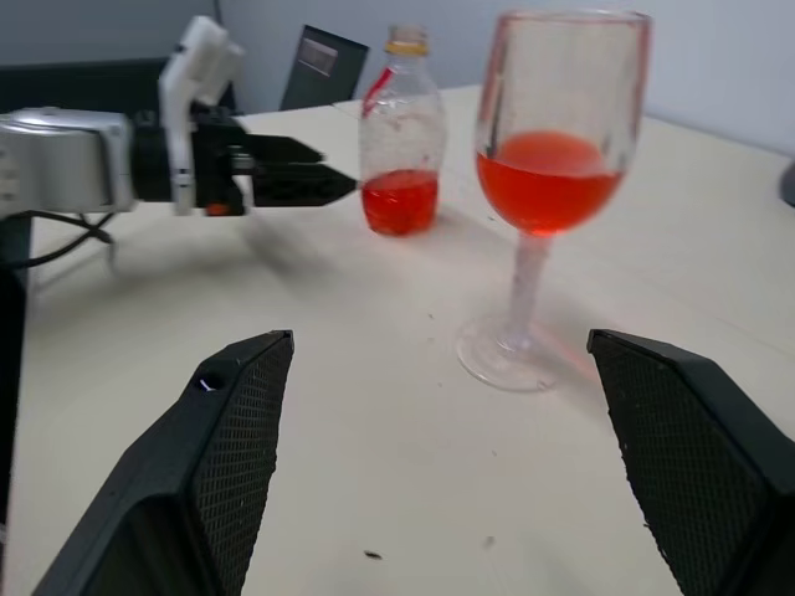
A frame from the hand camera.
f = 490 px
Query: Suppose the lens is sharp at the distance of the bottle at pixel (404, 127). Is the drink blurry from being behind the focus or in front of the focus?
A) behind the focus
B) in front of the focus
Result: B) in front of the focus
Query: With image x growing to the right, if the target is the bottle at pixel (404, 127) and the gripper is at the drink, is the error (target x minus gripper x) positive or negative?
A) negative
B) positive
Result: A) negative
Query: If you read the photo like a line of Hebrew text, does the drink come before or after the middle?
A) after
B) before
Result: B) before
